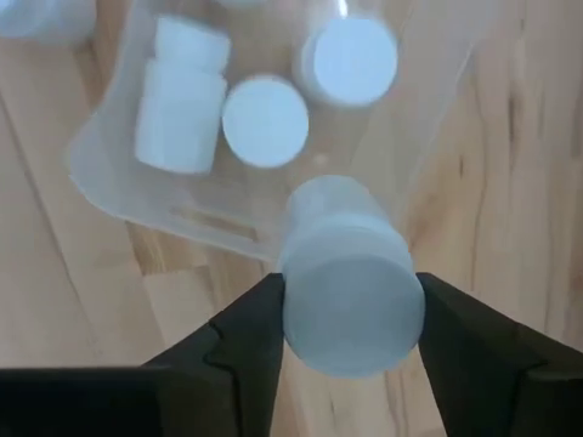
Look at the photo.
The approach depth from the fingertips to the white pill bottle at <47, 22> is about 92 millimetres.
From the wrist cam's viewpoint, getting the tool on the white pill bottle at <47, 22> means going up.
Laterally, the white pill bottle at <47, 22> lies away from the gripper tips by 126 millimetres left.
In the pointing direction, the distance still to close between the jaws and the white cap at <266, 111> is 73 millimetres.
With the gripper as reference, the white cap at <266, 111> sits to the left.
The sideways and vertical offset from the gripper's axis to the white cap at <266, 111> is 30 millimetres left and 41 millimetres up.
